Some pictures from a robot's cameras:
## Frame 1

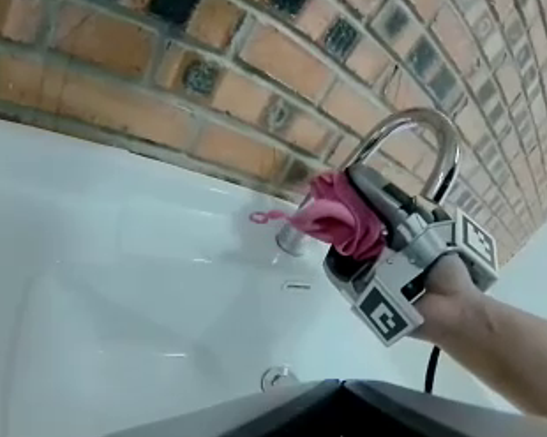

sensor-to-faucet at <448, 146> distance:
20 centimetres
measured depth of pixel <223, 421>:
7 centimetres
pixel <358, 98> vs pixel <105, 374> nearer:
pixel <105, 374>
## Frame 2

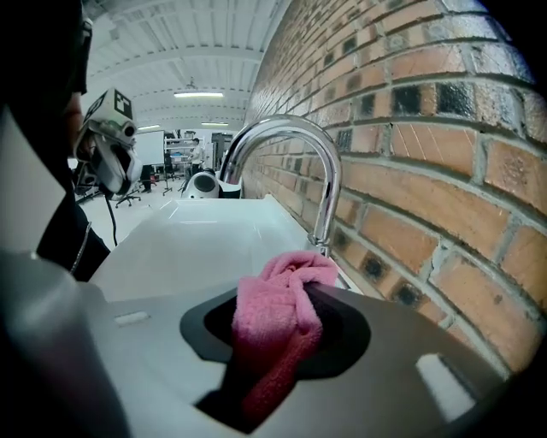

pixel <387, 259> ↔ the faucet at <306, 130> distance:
19 centimetres
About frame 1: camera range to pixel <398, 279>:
20 centimetres
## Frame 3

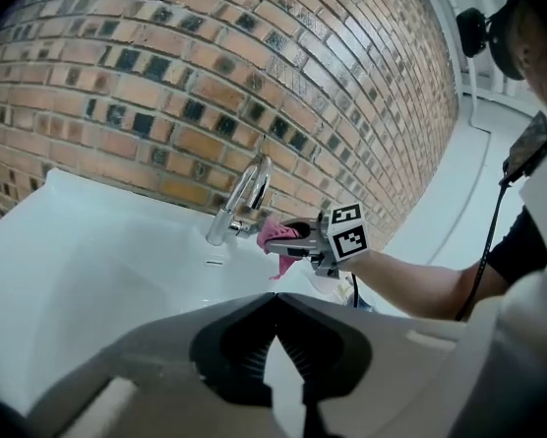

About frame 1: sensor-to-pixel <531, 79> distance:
37 centimetres
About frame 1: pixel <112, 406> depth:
23 centimetres
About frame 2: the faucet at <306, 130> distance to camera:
11 centimetres
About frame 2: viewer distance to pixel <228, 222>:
48 centimetres
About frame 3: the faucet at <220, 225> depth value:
35 centimetres
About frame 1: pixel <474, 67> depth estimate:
34 centimetres
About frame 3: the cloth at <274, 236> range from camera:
30 centimetres
